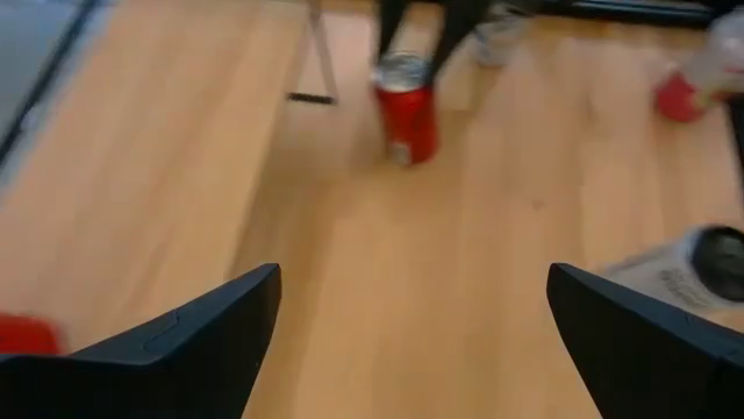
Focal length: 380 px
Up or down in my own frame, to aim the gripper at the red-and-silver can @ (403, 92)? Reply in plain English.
It's up in the gripper's frame.
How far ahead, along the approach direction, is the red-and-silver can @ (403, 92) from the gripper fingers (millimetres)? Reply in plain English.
273 mm forward.
